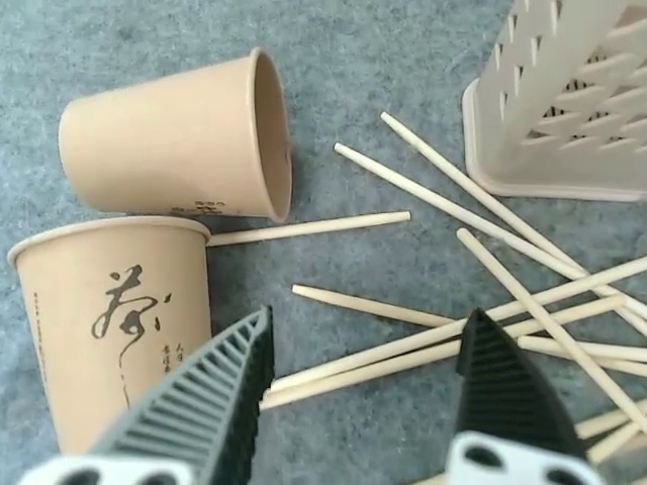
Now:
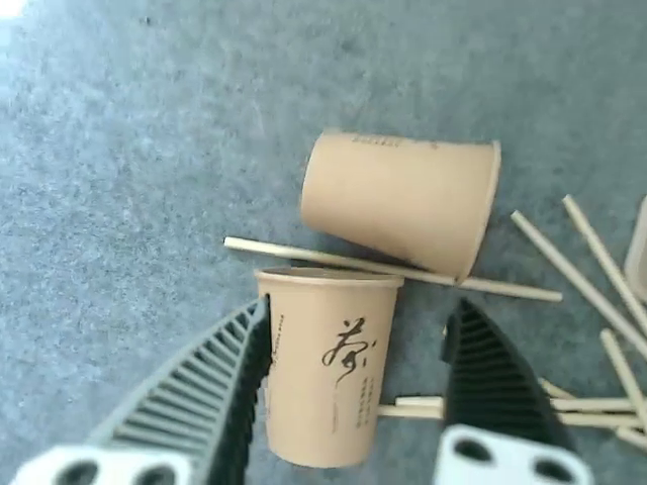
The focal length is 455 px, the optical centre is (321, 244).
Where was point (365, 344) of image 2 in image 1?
[151, 299]
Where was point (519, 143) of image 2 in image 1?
[324, 80]
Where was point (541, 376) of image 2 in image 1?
[417, 310]
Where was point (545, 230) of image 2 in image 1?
[374, 155]
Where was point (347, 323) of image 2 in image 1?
[116, 276]
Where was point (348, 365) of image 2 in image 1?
[131, 331]
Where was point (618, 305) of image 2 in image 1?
[474, 207]
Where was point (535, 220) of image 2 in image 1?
[361, 148]
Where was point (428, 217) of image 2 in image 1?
[196, 136]
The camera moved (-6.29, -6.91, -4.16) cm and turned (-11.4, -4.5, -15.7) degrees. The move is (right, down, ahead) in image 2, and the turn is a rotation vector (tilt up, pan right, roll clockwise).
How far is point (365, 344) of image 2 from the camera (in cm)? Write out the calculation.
Match in image 1: (151, 299)
Lens distortion: small
With the camera's turn undone = (151, 299) rotated by (11.4, 4.5, 15.7) degrees = (193, 167)
Parallax in y = 167 - 344 = -177 px
Pixels from centre = 167 - 244 = -77 px
Depth = (focal length × move down - pixels from centre × move ahead) / parallax = (455 × (-6.91) - (-77) × (-4.16)) / (-177) = (-3144.05 - 320.32) / (-177) = -3464.37 / (-177) = 19.6 cm
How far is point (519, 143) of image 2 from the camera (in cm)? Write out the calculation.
Match in image 1: (324, 80)
Lens distortion: small
With the camera's turn undone = (324, 80) rotated by (11.4, 4.5, 15.7) degrees = (424, -19)
Parallax in y = -19 - 143 = -162 px
Pixels from centre = -19 - 244 = -263 px
Depth = (focal length × move down - pixels from centre × move ahead) / parallax = (455 × (-6.91) - (-263) × (-4.16)) / (-162) = (-3144.05 - 1094.08) / (-162) = -4238.13 / (-162) = 26.2 cm
